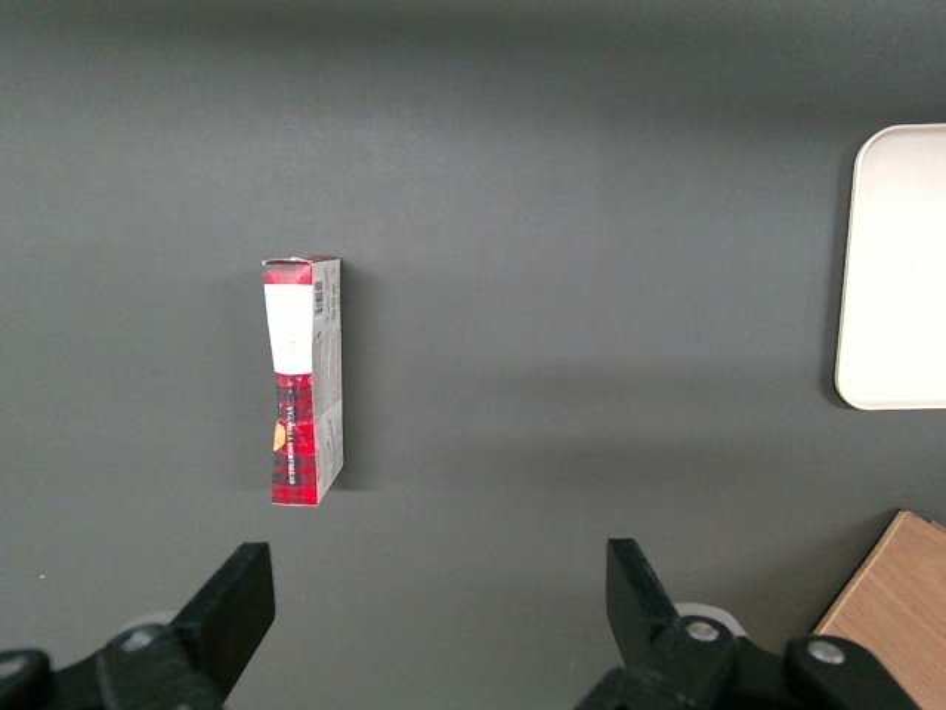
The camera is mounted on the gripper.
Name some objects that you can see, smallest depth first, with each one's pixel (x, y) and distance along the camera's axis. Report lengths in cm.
1. red and white box: [303, 314], 44.0 cm
2. brown wooden block: [895, 605], 54.6 cm
3. white plastic tray: [892, 340], 54.7 cm

